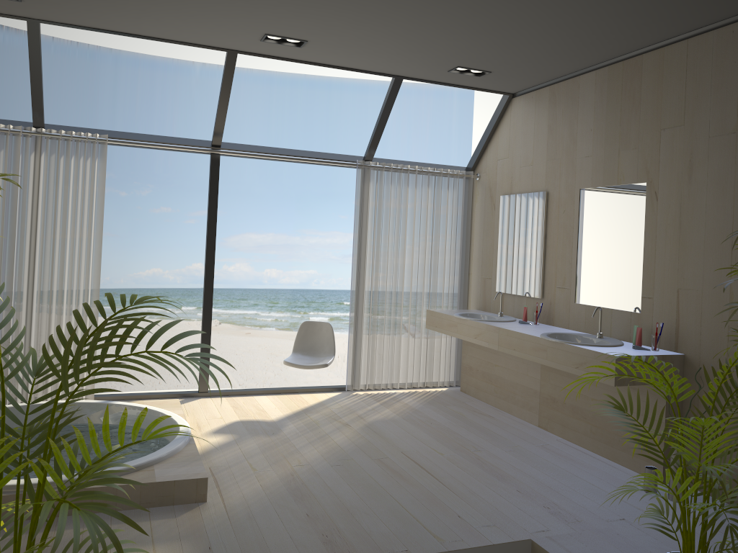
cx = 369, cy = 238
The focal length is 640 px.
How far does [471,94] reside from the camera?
1631cm

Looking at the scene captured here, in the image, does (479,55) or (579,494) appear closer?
(579,494)

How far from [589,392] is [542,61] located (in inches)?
94.5

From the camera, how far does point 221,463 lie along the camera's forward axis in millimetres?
3804

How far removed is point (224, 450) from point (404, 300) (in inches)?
94.5

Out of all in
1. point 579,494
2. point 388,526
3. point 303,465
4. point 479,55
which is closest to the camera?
point 388,526

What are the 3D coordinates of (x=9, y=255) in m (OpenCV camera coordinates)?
(-2.67, 0.13, 4.75)

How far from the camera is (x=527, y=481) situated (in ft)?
12.3

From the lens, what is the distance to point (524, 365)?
5.13 metres

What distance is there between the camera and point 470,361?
5.91m

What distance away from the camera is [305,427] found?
463 centimetres

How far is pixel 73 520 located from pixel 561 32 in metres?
3.78

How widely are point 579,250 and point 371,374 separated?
7.20 ft

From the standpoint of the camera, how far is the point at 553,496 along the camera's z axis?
3537mm

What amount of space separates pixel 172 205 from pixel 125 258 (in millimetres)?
1624

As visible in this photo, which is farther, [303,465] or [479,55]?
[479,55]

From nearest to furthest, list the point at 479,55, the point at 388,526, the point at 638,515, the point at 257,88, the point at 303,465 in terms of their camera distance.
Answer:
the point at 388,526 < the point at 638,515 < the point at 303,465 < the point at 479,55 < the point at 257,88

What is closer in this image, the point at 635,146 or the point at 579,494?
the point at 579,494

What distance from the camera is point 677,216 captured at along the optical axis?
13.0 feet

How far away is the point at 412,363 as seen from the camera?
5934 millimetres

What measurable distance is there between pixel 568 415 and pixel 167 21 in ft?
12.8

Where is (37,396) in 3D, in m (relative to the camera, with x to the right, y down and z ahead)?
(-2.49, 1.19, 4.80)

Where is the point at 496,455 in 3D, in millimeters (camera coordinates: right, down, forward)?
(838, 1431, 4201)
